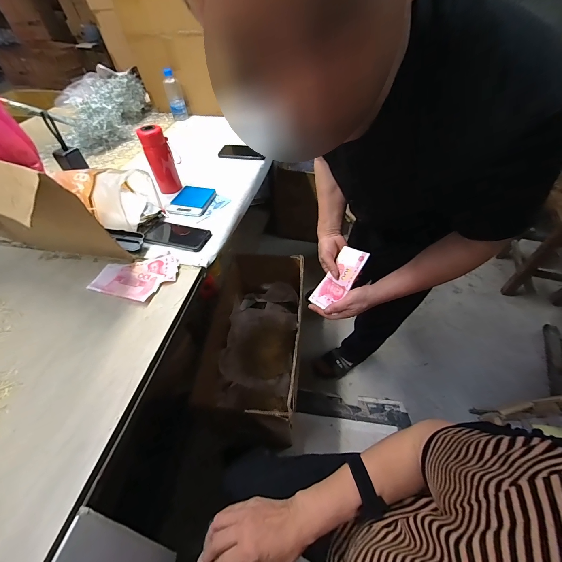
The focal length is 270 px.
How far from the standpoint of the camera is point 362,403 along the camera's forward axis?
1.125 m

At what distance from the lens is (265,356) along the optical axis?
105.7 cm

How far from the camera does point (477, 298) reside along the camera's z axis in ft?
4.899

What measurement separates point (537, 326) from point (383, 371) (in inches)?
33.04

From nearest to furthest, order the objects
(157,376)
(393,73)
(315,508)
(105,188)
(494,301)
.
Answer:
1. (393,73)
2. (315,508)
3. (105,188)
4. (157,376)
5. (494,301)

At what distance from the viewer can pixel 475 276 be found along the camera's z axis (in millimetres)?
1573

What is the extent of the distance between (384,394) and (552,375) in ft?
2.485

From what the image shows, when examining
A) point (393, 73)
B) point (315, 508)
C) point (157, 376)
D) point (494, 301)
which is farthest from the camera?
point (494, 301)

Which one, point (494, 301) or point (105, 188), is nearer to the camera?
point (105, 188)

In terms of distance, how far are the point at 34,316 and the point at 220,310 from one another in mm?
513

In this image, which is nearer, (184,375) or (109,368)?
(109,368)

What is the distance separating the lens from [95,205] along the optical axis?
2.131ft

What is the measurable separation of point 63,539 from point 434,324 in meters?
1.372

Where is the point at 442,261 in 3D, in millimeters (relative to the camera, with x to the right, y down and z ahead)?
(306, -36, 506)

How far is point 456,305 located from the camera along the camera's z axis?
1.376 meters

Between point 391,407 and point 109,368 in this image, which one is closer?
point 109,368

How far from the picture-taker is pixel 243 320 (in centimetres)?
120.4

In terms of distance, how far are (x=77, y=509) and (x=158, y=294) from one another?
35.2 cm

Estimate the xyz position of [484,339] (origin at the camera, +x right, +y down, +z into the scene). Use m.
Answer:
(0.919, 0.262, 1.209)

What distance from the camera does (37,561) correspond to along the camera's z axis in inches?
12.94

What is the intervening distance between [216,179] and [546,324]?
1.684 meters

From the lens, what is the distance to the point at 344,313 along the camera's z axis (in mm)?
585

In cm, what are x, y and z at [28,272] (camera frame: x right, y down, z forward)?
(-59.1, -2.0, 62.7)
